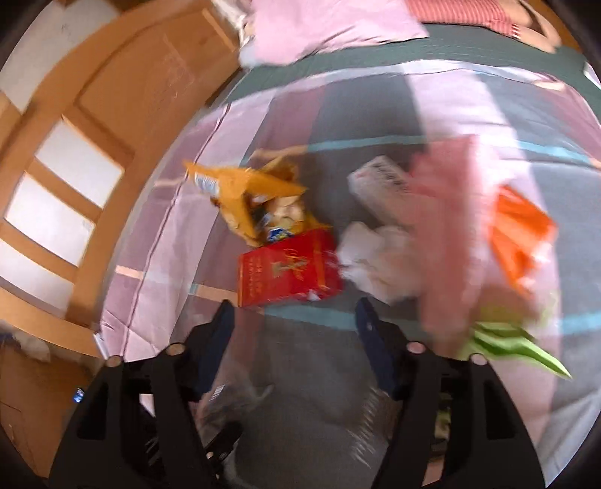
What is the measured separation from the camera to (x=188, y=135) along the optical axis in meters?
0.500

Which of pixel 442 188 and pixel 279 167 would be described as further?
pixel 279 167

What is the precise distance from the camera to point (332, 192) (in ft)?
0.792

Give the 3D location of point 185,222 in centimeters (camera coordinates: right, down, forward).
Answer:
(-17.9, -3.6, 33.8)

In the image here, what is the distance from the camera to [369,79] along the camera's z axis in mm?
319

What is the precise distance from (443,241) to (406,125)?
0.680ft

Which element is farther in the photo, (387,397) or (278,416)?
(278,416)

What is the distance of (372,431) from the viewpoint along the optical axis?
5.01 inches

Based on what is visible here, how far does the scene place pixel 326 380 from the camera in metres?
0.162

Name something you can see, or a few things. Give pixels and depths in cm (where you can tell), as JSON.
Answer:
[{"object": "red box", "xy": [287, 269], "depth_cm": 19.4}, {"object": "yellow snack bag", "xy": [247, 192], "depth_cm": 15.5}, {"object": "pink pillow", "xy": [322, 26]}, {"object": "pink wrapper", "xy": [446, 210], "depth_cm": 10.7}, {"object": "green wrapper", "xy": [506, 342]}, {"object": "white crumpled wrapper", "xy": [379, 256], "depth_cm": 16.4}]

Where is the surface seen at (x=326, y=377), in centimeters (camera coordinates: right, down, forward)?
(2.3, 10.7, 16.3)

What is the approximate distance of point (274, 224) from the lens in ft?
0.697

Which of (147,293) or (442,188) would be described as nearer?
(442,188)

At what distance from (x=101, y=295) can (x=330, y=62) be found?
0.740 m

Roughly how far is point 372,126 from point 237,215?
0.211m

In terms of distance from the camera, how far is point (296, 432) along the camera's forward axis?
5.85 inches

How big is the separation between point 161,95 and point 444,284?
2.265 ft

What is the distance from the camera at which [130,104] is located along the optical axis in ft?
1.207
